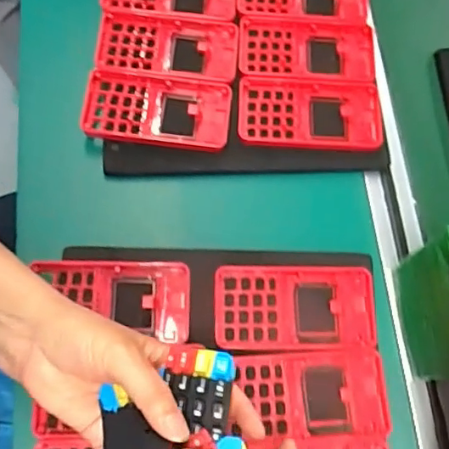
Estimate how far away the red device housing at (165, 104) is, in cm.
45.5
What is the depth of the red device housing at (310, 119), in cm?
46.3
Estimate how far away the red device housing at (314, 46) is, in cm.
48.2
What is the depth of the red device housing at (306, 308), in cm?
41.1
